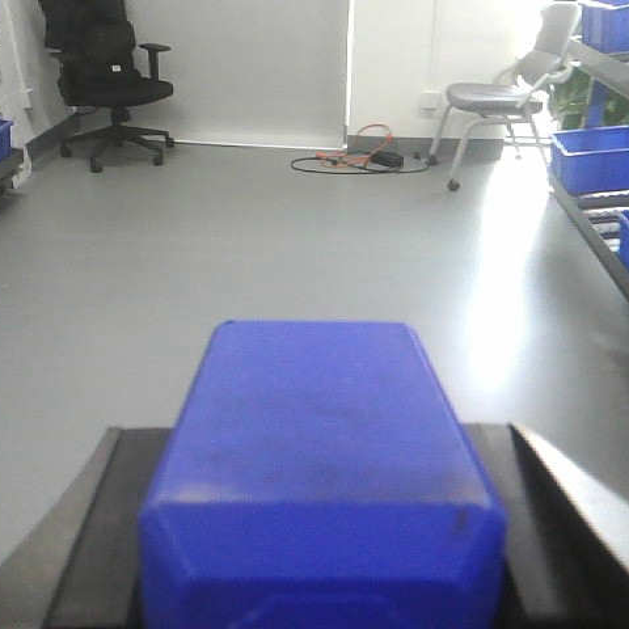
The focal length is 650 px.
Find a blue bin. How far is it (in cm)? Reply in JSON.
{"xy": [323, 497], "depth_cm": 7.3}
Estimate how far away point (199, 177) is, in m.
3.361
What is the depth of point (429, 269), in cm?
253.3
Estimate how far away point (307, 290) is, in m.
2.353
